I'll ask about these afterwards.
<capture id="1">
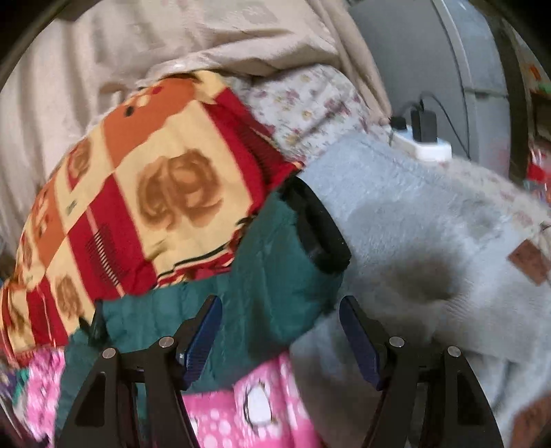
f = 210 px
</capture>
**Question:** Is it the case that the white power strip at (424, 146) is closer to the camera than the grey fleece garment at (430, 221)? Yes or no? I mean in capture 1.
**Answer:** No

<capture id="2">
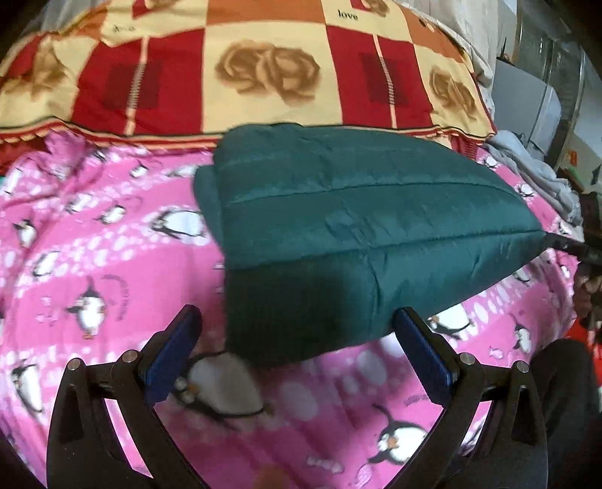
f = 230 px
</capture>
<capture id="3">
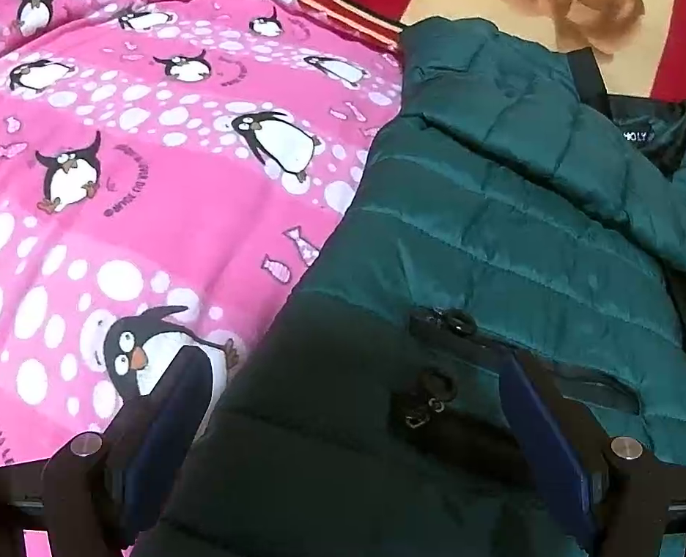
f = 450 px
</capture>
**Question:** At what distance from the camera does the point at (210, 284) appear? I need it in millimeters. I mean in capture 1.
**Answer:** 261 mm

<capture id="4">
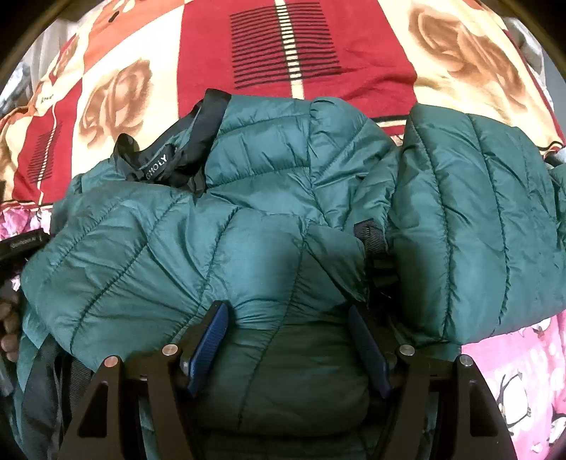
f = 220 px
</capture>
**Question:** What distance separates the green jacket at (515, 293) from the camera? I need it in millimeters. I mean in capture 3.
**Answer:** 180 mm

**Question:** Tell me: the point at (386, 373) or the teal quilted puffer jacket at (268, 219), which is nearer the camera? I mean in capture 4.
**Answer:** The point at (386, 373)

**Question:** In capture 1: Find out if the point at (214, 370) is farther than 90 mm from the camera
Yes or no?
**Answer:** Yes

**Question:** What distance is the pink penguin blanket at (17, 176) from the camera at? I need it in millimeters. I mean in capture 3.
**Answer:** 174 mm

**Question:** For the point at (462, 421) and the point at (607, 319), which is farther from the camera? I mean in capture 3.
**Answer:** The point at (607, 319)

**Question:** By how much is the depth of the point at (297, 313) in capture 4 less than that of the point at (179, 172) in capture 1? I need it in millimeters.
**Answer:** 213 mm

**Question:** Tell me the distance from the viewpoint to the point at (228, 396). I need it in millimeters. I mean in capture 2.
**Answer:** 98 mm

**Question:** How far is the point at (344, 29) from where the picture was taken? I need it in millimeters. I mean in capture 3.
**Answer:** 386 mm

